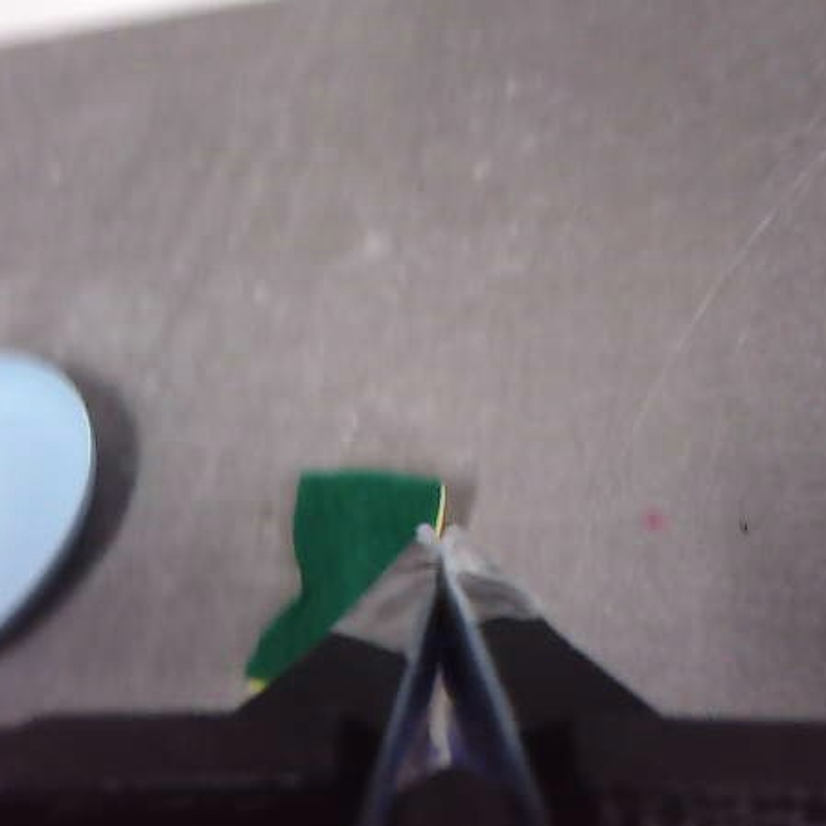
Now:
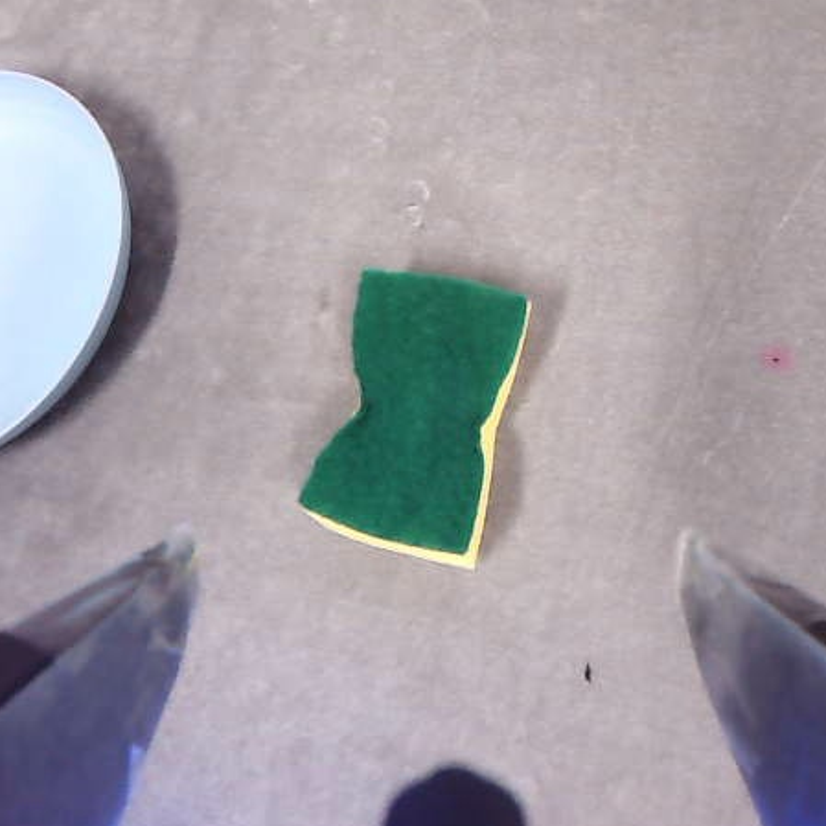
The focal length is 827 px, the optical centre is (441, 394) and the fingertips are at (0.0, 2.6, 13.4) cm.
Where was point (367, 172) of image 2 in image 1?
[304, 412]
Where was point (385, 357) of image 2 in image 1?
[322, 544]
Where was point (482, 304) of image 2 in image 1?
[405, 488]
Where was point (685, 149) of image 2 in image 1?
[559, 374]
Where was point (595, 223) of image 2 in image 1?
[494, 431]
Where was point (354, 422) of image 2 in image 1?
[295, 603]
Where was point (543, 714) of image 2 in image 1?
out of view
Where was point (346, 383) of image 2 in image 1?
[287, 576]
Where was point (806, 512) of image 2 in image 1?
[697, 645]
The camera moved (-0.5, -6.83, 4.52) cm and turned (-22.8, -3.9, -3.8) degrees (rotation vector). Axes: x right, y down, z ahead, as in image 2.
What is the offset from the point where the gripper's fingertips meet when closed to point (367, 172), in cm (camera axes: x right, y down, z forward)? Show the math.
Match in image 1: (304, 412)
Lens distortion: small
With the camera's turn undone = (304, 412) rotated by (22.8, 3.9, 3.8) degrees = (364, 61)
Shift in y = 61 - 172 = -111 px
Pixels from centre = 61 - 394 = -333 px
Depth = (focal length * move down - pixels from centre * move ahead) / shift = (827 * (-6.83) - (-333) * 4.52) / (-111) = (-5648.41 - (-1505.16)) / (-111) = -4143.25 / (-111) = 37.3 cm
Right of the camera = (x - centre x) * depth / focal length = (367 - 441) * 37.3 / 827 = -3.3 cm
Down from the camera = (y - centre y) * depth / focal length = (172 - 394) * 37.3 / 827 = -10.0 cm
From the fingertips = (right, down, depth) - fingertips = (-3.3, -10.0, 37.3) - (0.0, 2.6, 13.4) = (-3.3, -12.6, 23.9) cm
Between the fingers? no
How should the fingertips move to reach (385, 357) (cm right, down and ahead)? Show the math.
Match in image 1: (322, 544)
Lens distortion: small
With the camera's turn undone = (322, 544) rotated by (22.8, 3.9, 3.8) degrees = (380, 204)
Shift in y = 204 - 357 = -153 px
Pixels from centre = 204 - 394 = -190 px
Depth = (focal length * move down - pixels from centre * move ahead) / shift = (827 * (-6.83) - (-190) * 4.52) / (-153) = (-5648.41 - (-858.8)) / (-153) = -4789.61 / (-153) = 31.3 cm
Right of the camera = (x - centre x) * depth / focal length = (385 - 441) * 31.3 / 827 = -2.1 cm
Down from the camera = (y - centre y) * depth / focal length = (357 - 394) * 31.3 / 827 = -1.4 cm
From the fingertips = (right, down, depth) - fingertips = (-2.1, -1.4, 31.3) - (0.0, 2.6, 13.4) = (-2.1, -4.0, 17.9) cm
Between the fingers? no
